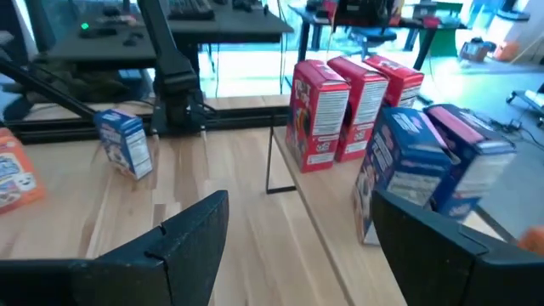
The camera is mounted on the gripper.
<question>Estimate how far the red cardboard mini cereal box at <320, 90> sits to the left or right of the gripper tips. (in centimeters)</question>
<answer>3.4 centimeters to the right or so.</answer>
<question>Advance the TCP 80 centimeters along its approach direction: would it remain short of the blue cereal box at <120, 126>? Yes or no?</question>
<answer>no</answer>
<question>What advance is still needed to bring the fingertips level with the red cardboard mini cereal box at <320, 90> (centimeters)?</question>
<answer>20.1 centimeters from the fingertips.</answer>
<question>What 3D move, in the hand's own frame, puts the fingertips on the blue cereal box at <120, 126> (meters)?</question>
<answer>It's 0.276 meters to the left, 0.064 meters down and 0.350 meters forward.</answer>
